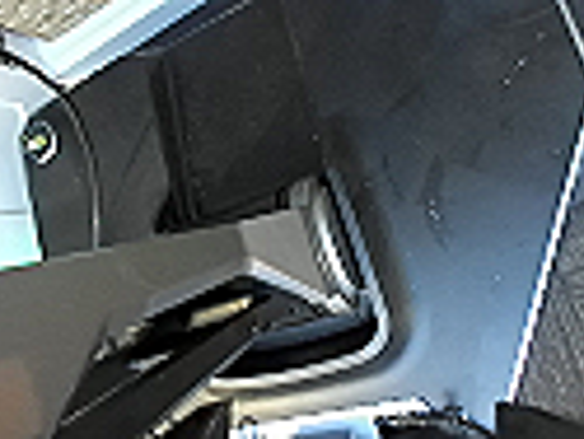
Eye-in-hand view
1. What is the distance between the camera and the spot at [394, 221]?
389 millimeters.
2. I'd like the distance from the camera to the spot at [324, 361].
392 millimeters.
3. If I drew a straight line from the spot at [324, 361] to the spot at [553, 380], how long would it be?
430 millimeters.
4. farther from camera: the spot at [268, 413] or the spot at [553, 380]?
The spot at [553, 380].
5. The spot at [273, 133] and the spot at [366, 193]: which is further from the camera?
The spot at [273, 133].
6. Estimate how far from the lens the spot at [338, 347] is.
405 millimeters.
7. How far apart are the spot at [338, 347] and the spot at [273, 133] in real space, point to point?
246 millimeters.
